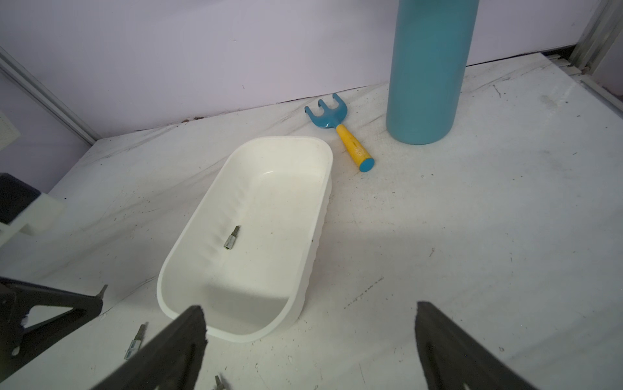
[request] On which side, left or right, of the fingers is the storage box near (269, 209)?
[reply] left
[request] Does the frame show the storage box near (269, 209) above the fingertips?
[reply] yes
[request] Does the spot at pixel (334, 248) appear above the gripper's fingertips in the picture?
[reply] yes
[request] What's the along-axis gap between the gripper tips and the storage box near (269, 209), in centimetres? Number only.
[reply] 22.8
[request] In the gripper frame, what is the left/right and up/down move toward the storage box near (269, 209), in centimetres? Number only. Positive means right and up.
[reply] (-6.1, -8.7)
